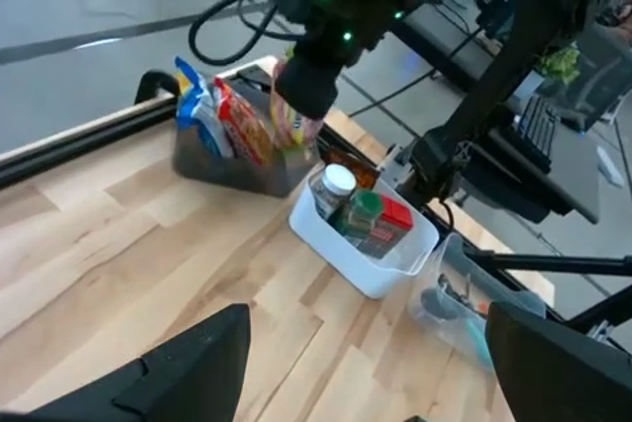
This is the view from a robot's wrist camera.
Query: From this photo, how wide is the jar at pixel column 332, row 184 (centimeters)?
Result: 6.4cm.
